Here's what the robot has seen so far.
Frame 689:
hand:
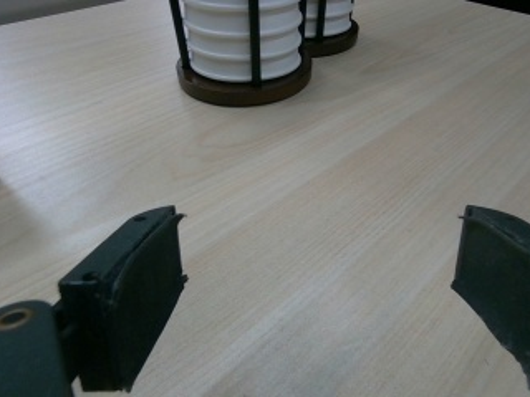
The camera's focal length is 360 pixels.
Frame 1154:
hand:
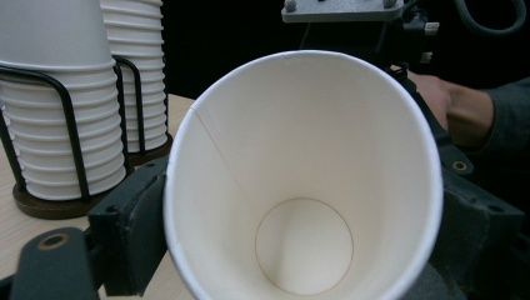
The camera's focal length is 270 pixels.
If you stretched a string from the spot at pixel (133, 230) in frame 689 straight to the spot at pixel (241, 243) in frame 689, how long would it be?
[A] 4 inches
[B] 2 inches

[A] 4 inches

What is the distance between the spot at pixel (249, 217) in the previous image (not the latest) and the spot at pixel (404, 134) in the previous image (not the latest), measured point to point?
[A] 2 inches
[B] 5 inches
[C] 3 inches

[B] 5 inches

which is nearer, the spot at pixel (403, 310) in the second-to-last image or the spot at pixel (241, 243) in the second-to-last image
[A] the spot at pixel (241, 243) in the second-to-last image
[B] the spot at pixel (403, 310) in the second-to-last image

[B] the spot at pixel (403, 310) in the second-to-last image

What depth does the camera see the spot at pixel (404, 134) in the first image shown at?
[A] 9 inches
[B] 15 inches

[A] 9 inches

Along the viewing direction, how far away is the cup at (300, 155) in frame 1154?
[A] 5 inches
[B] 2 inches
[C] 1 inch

[A] 5 inches

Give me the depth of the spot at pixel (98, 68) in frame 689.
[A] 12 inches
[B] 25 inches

[A] 12 inches

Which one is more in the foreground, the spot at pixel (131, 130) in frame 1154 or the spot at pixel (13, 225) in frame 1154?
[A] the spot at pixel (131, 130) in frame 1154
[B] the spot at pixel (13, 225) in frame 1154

[B] the spot at pixel (13, 225) in frame 1154

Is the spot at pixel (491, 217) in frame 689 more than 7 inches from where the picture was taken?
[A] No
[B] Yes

[A] No

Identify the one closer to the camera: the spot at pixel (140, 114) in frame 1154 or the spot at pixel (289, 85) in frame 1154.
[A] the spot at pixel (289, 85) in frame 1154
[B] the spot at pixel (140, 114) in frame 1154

[A] the spot at pixel (289, 85) in frame 1154

